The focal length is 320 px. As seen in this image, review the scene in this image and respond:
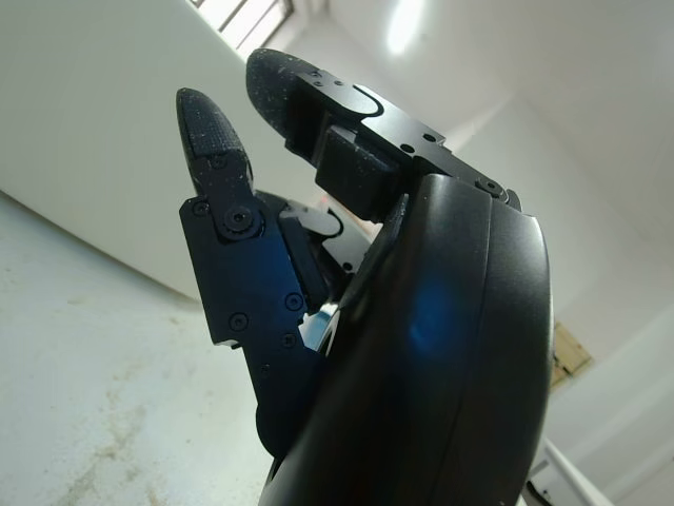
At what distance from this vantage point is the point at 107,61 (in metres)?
0.176

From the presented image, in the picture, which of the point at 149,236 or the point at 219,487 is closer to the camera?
the point at 219,487

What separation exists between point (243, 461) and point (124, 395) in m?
0.078

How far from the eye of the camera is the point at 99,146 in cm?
19.4

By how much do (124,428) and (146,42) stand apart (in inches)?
8.06

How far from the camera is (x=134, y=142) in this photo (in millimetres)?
199

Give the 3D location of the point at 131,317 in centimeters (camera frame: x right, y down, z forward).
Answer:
(-12.6, 4.4, 20.2)

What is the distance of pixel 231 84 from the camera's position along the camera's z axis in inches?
7.89

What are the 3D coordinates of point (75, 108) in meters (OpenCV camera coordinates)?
(-0.146, -0.082, 0.181)

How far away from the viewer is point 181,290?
25.2cm

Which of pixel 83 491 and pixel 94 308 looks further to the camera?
pixel 94 308

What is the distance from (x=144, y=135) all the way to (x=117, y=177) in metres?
0.033

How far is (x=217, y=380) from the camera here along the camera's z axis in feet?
0.722

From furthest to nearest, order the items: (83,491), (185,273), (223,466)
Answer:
(185,273) > (223,466) > (83,491)

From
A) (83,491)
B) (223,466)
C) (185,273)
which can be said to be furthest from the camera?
(185,273)

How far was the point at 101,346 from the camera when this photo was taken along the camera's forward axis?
174 millimetres

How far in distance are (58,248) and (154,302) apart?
66mm

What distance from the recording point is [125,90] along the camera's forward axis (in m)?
0.185

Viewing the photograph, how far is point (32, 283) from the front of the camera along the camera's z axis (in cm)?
16.8

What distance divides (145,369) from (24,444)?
0.068 metres

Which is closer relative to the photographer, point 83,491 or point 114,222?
point 83,491

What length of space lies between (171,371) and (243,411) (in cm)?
5.6

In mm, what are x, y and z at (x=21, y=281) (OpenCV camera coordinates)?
(-162, 17, 164)
